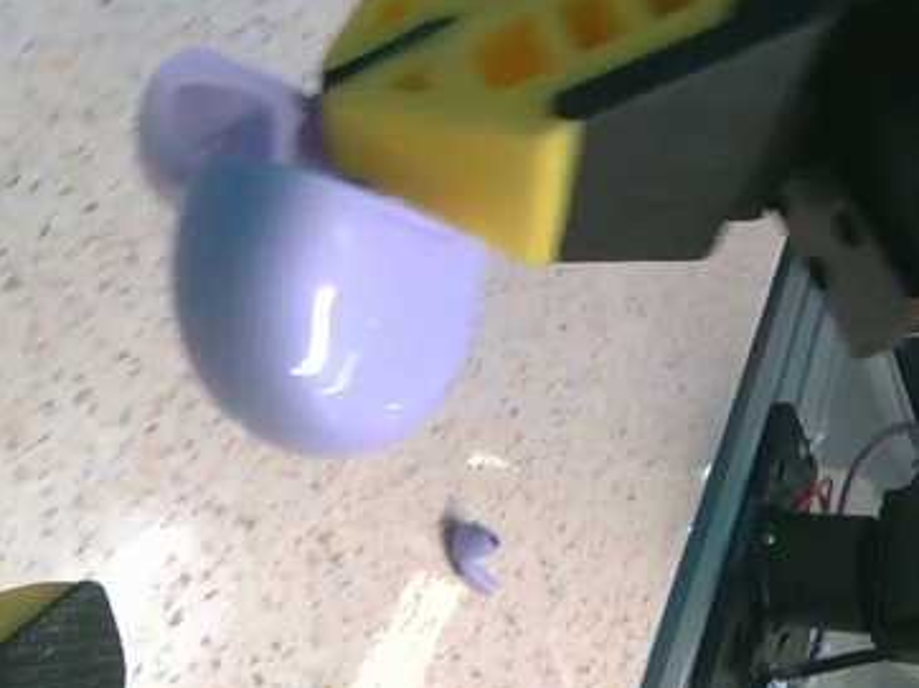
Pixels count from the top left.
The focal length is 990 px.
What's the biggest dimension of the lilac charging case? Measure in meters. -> ~0.049 m
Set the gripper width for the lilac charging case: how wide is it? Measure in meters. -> ~0.026 m
